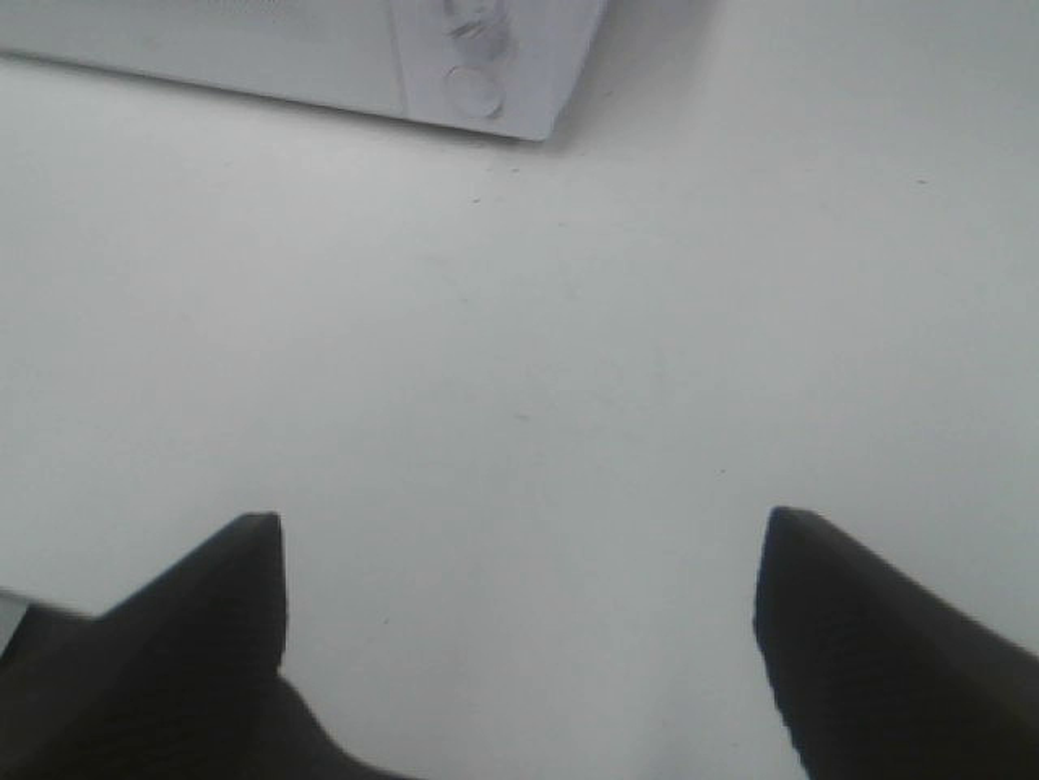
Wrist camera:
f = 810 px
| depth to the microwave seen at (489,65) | 46.0 centimeters. |
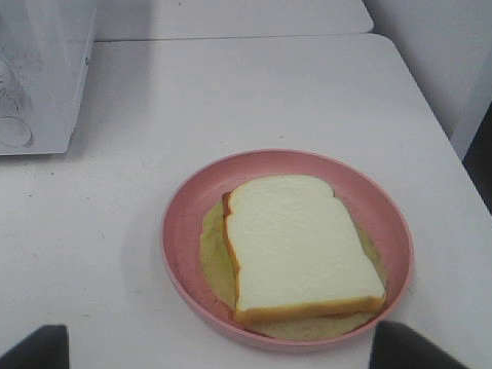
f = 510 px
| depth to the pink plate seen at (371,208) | 46.0 centimeters. |
